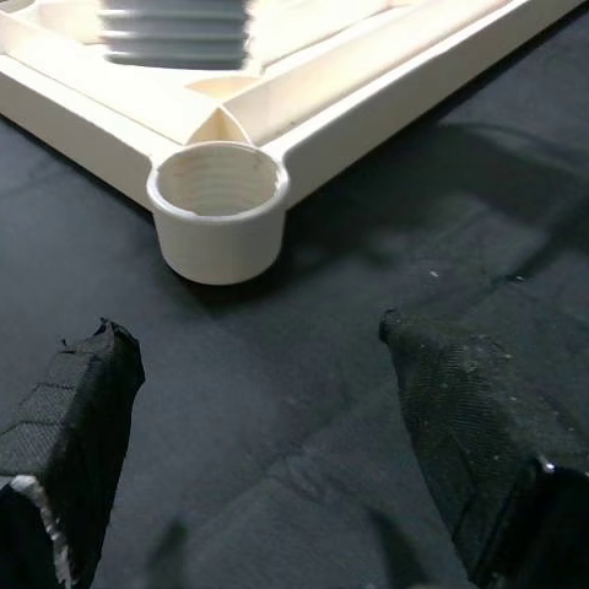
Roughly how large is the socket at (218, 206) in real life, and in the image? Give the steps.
Physical size ≈ 6.1 cm
Edges: (218, 141), (218, 284)
Size in the image = 284 - 141 = 143 px
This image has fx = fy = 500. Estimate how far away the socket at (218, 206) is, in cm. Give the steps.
Distance from the camera = focal length × physical size / size in the image = 500 × 6.1 / 143 = 21.3 cm
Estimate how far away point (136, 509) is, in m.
0.146
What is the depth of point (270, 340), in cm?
18.7
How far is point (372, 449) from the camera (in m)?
0.156
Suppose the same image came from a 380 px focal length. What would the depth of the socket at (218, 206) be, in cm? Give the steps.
Distance from the camera = focal length × physical size / size in the image = 380 × 6.1 / 143 = 16.2 cm
